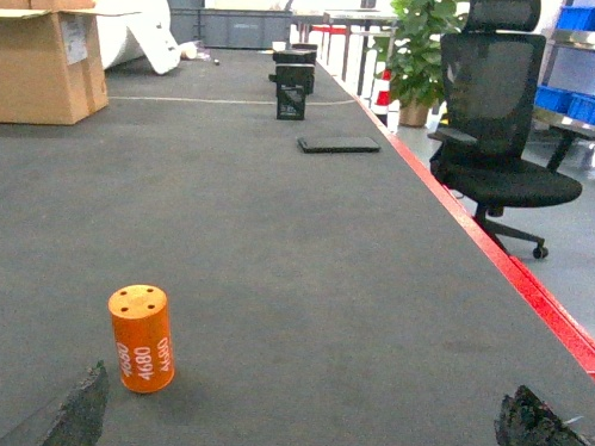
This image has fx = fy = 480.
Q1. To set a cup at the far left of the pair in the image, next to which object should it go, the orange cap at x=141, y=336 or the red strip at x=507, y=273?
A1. The orange cap

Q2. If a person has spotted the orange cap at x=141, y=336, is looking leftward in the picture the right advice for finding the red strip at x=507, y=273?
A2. No

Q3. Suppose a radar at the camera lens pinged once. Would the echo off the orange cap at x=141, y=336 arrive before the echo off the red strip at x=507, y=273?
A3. Yes

